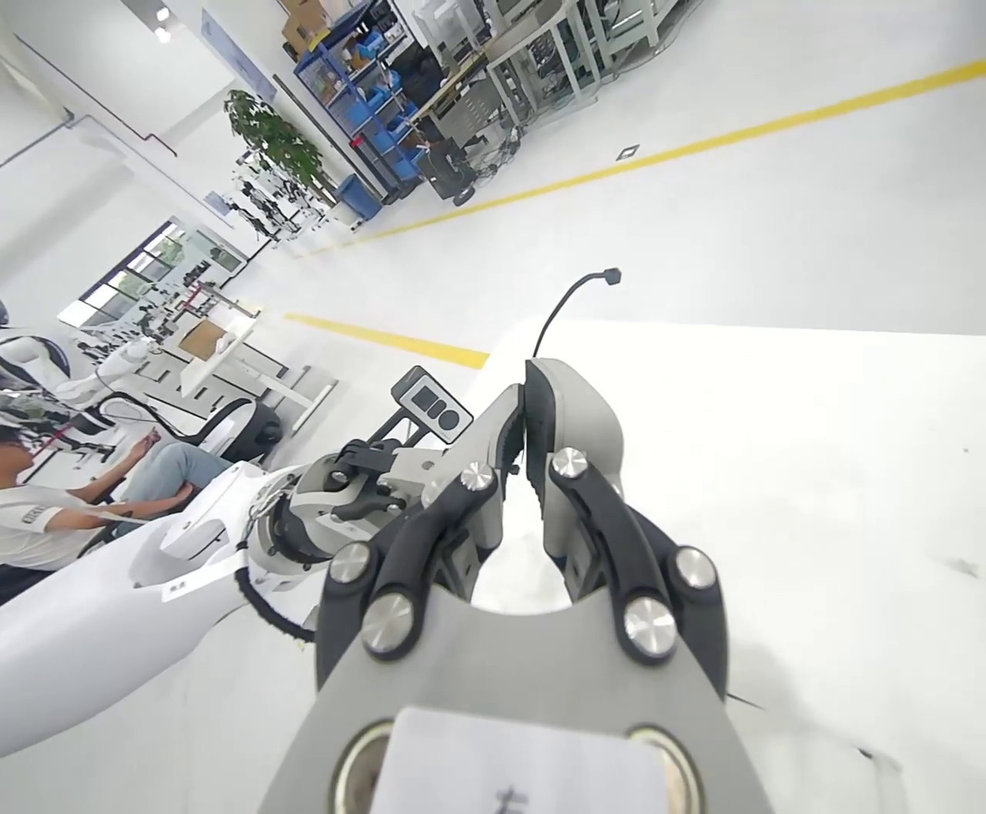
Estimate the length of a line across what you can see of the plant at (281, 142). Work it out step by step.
Real span ≈ 50.5 cm
Edges: (268, 159), (294, 128)
Apparent span = √((294 - 268)² + (159 - 128)²) = 40 px
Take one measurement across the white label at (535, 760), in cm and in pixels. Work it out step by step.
Real span ≈ 3.6 cm
Edges: (384, 760), (661, 760)
Apparent span = 661 - 384 = 277 px
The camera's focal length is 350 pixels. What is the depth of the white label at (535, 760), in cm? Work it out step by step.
Distance from the camera = focal length × real span / apparent span = 350 × 3.6 / 277 = 4.5 cm
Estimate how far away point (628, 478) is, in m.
0.348
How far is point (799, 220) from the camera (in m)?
1.249
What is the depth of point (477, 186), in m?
3.373
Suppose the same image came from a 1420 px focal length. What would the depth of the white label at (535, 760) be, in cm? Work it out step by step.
Distance from the camera = focal length × real span / apparent span = 1420 × 3.6 / 277 = 18.5 cm
